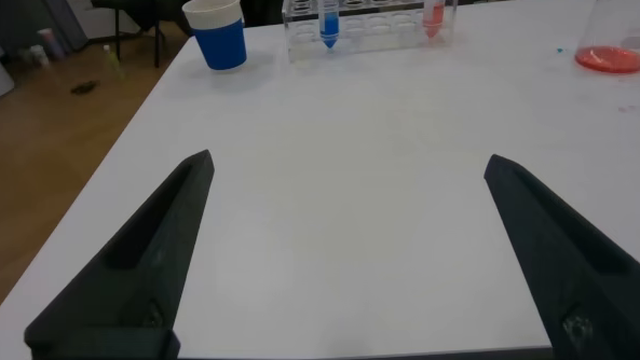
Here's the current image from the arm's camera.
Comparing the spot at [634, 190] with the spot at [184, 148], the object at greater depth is the spot at [184, 148].
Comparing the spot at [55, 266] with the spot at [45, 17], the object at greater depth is the spot at [45, 17].
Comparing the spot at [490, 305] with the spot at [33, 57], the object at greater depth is the spot at [33, 57].
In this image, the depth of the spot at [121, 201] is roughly 33.0 centimetres.
